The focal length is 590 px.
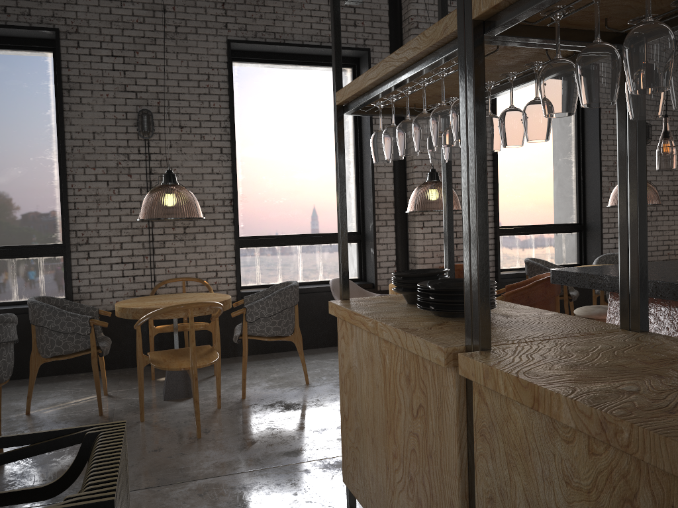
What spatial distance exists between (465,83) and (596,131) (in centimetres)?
679

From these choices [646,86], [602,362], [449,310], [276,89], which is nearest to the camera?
[646,86]

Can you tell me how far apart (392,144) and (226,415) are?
108 inches

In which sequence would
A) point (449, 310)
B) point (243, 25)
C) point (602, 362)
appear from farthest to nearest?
point (243, 25)
point (449, 310)
point (602, 362)

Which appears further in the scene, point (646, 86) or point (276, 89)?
point (276, 89)

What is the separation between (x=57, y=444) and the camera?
2.03 metres

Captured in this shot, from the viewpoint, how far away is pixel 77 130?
18.9 ft

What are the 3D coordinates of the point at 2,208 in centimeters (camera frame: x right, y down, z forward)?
(-334, -34, 583)

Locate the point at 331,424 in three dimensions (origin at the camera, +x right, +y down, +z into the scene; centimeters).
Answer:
(-5, 127, 409)

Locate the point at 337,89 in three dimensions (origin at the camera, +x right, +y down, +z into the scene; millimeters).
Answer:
(-8, -726, 2794)

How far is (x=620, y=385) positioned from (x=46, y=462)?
3486 mm

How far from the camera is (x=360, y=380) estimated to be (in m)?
2.54

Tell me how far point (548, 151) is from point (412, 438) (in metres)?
6.60

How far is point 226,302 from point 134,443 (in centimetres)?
133

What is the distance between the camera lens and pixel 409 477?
2.09 metres

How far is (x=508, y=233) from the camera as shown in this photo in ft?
25.0

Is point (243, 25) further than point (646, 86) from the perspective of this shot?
Yes

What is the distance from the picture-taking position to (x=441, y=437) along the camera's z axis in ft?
6.05

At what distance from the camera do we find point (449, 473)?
1803 millimetres

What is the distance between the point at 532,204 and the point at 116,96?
17.2ft

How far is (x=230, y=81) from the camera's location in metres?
6.14

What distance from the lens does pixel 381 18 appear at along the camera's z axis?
6.73 metres
